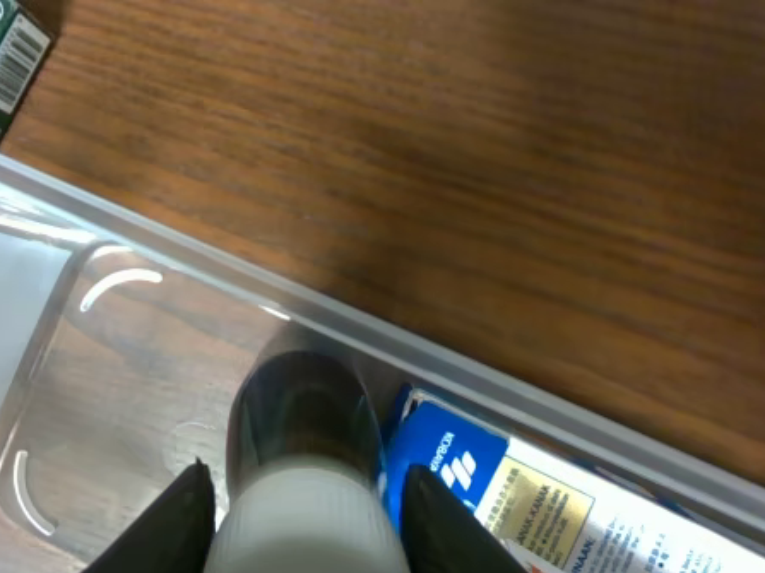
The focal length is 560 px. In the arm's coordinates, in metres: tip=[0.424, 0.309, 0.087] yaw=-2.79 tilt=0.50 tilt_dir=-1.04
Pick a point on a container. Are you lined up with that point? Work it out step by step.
Container: pixel (17, 341)
Spot straight below the gripper: (306, 509)
Error right in the picture: about -0.114 m
Error up in the picture: about 0.027 m
Picture right, in the arm's axes = (cos(yaw), sin(yaw)) = (cos(-2.79), sin(-2.79)) = (-0.939, -0.344)
Picture up, in the arm's axes = (-sin(yaw), cos(yaw)) = (0.344, -0.939)
Move = error right * picture right + error up * picture up = -0.114 * (-0.939, -0.344) + 0.027 * (0.344, -0.939) = (0.116, 0.014) m
New position = tip + move = (0.424, 0.309) + (0.116, 0.014) = (0.540, 0.323) m
Distance to move = sqrt(0.116^2 + 0.014^2) = 0.117 m
Lined up (within 0.02 m)? 0.117 >= 0.02, so no
